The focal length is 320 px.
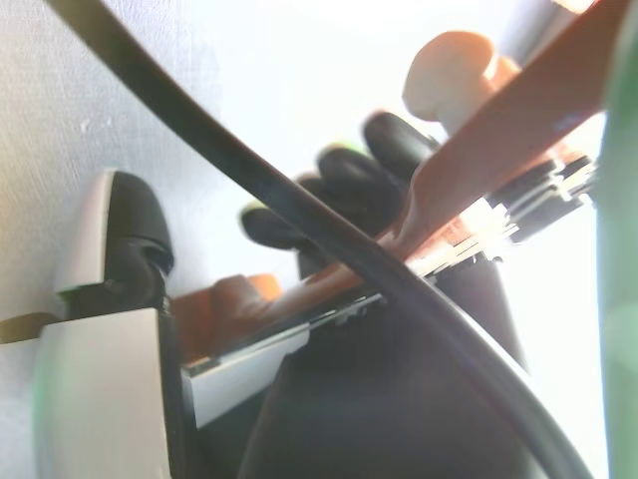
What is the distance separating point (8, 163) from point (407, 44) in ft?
0.645

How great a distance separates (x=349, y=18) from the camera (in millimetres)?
154

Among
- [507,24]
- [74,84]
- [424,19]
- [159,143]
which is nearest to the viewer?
[74,84]

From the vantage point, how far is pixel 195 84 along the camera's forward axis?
133 mm

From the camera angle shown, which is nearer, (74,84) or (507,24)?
(74,84)

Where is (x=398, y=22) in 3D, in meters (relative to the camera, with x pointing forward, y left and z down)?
(0.174, -0.033, -0.122)

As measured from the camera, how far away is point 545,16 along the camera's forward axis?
0.825ft

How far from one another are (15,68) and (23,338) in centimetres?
15.0

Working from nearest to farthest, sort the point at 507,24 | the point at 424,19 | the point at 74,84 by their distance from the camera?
the point at 74,84 → the point at 424,19 → the point at 507,24

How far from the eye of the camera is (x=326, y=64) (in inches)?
6.49

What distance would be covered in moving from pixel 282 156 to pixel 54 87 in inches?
4.35

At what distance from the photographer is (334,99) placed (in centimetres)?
18.7

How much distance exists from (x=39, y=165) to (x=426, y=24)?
7.94 inches

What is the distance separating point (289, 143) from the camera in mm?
192

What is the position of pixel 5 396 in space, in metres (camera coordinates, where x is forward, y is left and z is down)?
(0.194, 0.207, 0.092)

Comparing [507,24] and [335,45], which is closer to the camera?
[335,45]

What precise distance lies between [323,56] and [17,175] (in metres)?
0.137

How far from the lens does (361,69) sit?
18.2 centimetres

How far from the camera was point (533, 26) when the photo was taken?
25.3 cm

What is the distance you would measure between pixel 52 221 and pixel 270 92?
4.40 inches

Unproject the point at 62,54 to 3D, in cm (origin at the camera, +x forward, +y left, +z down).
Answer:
(9.8, 8.6, -6.1)

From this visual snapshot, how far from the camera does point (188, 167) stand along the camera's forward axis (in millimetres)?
160
